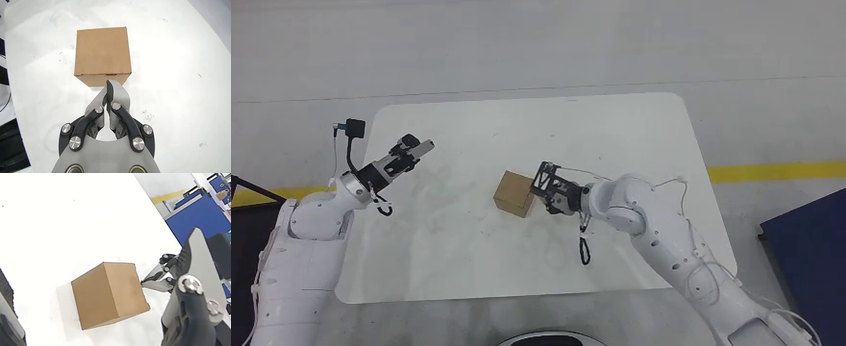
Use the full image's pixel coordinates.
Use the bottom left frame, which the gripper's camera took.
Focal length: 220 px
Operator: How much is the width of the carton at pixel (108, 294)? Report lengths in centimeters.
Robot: around 10.9 centimetres
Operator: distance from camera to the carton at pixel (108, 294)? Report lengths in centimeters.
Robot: around 31.4 centimetres
